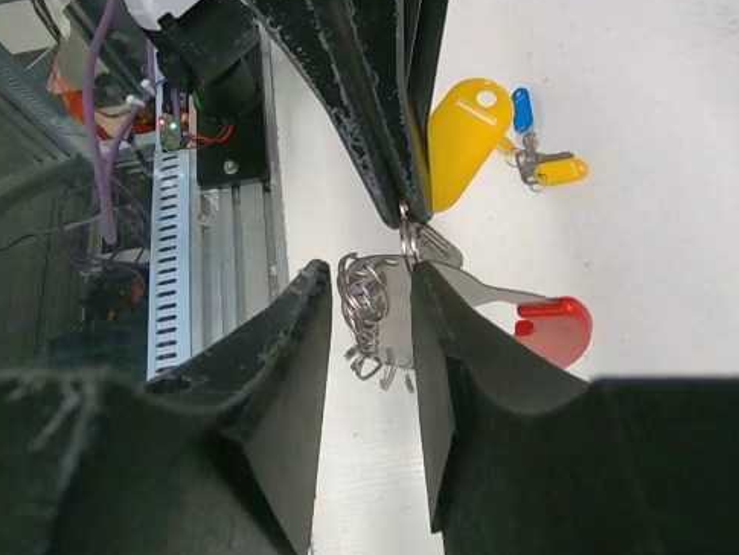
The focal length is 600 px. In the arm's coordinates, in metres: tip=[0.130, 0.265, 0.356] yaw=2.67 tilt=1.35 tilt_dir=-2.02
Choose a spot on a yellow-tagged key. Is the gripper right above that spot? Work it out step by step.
Yellow-tagged key: pixel (573, 168)
Going straight down, the gripper lands at: (422, 427)
Gap right in the image ≈ 0.142 m
Gap up in the image ≈ 0.216 m
Image right, in the arm's axes = (cos(yaw), sin(yaw)) = (cos(2.67), sin(2.67)) = (-0.891, 0.454)
Image up, in the arm's axes = (-sin(yaw), cos(yaw)) = (-0.454, -0.891)
Move = gap right · image right + gap up · image up = 0.142 · (-0.891, 0.454) + 0.216 · (-0.454, -0.891) = (-0.225, -0.128) m
New position = tip + move = (0.130, 0.265) + (-0.225, -0.128) = (-0.095, 0.137) m
Distance to move = √((-0.225)² + (-0.128)²) = 0.259 m
Lined up (within 0.02 m)? 0.259 ≥ 0.02, so no
